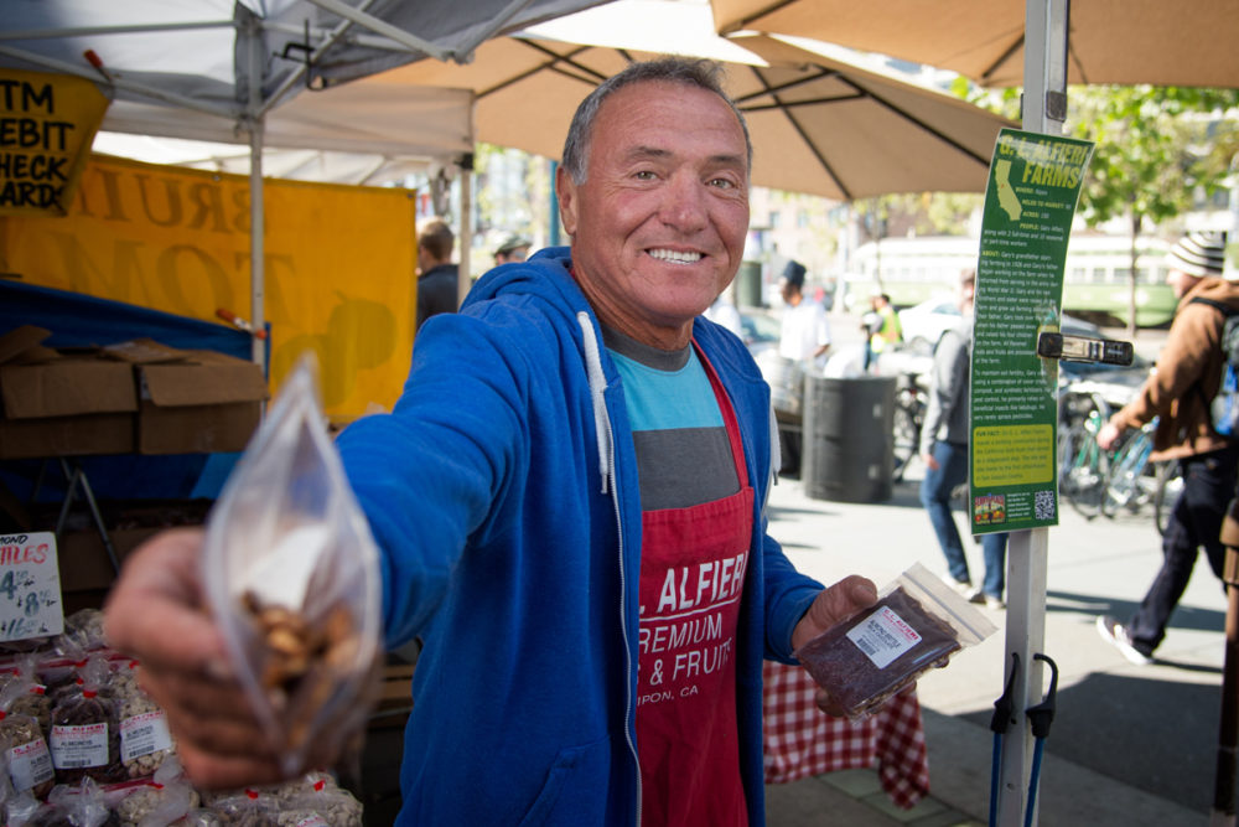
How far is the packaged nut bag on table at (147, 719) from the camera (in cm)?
216.6
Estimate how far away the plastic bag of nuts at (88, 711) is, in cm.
211.3
